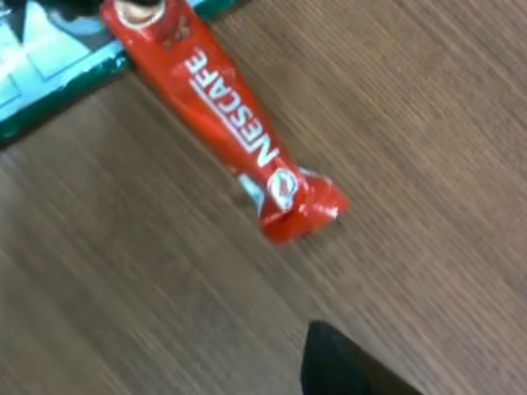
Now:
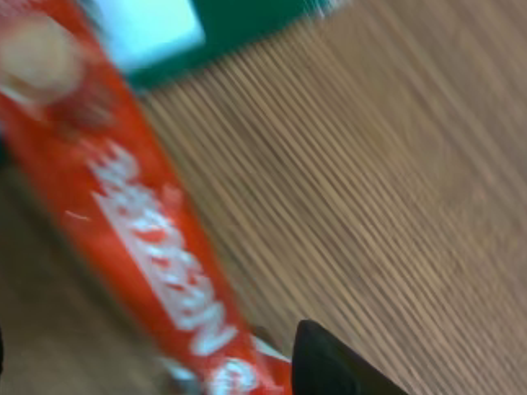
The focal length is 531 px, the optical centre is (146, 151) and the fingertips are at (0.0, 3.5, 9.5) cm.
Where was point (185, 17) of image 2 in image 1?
out of view
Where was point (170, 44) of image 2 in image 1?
out of view
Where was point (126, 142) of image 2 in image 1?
[199, 45]
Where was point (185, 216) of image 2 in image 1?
[240, 84]
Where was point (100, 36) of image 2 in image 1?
out of view
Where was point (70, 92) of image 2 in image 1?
[162, 19]
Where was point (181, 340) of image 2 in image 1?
[247, 159]
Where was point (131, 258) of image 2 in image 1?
[211, 112]
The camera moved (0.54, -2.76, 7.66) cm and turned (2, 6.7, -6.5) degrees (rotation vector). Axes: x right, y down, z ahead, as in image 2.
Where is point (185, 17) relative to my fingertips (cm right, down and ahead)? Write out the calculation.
Match in image 1: out of view, so can't triangulate
Depth by eye ≈ 13.1 cm
Right of the camera = (x - centre x) * depth / focal length = (185 - 146) * 13.1 / 531 = 1.0 cm
Down from the camera = (y - centre y) * depth / focal length = (17 - 151) * 13.1 / 531 = -3.3 cm
From the fingertips = (right, down, depth) - fingertips = (1.0, -3.3, 13.1) - (0.0, 3.5, 9.5) = (1.0, -6.8, 3.6) cm
Between the fingers? no
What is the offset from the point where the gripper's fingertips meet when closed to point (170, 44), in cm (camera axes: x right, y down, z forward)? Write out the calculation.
Match in image 1: out of view, so can't triangulate
Depth by eye ≈ 13.0 cm
Right of the camera = (x - centre x) * depth / focal length = (170 - 146) * 13.0 / 531 = 0.6 cm
Down from the camera = (y - centre y) * depth / focal length = (44 - 151) * 13.0 / 531 = -2.6 cm
From the fingertips = (right, down, depth) - fingertips = (0.6, -2.6, 13.0) - (0.0, 3.5, 9.5) = (0.6, -6.1, 3.5) cm
Between the fingers? no
